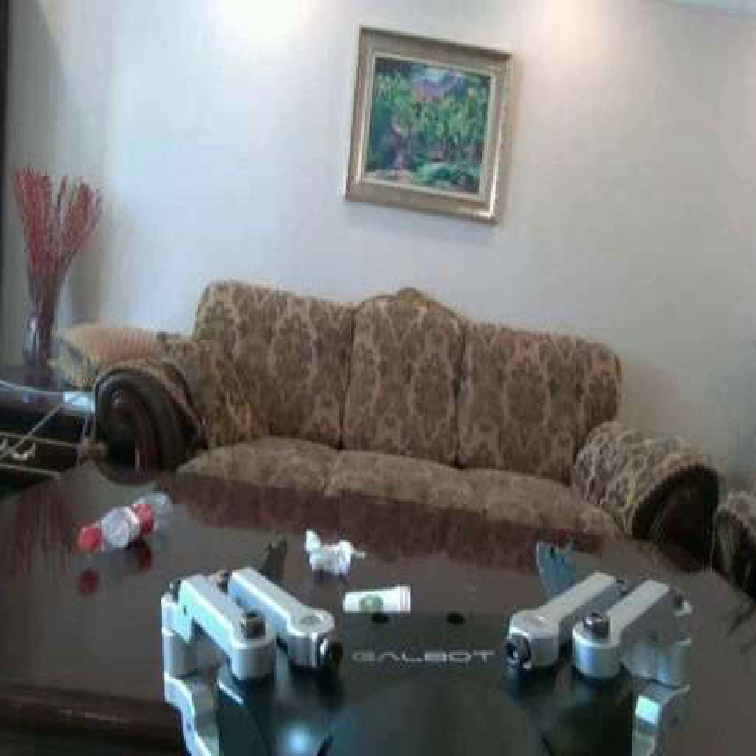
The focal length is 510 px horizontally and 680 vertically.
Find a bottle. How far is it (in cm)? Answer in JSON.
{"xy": [120, 526], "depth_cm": 95.8}
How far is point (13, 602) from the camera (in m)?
0.76
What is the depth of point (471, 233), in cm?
282.8
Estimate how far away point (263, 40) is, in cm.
275.1
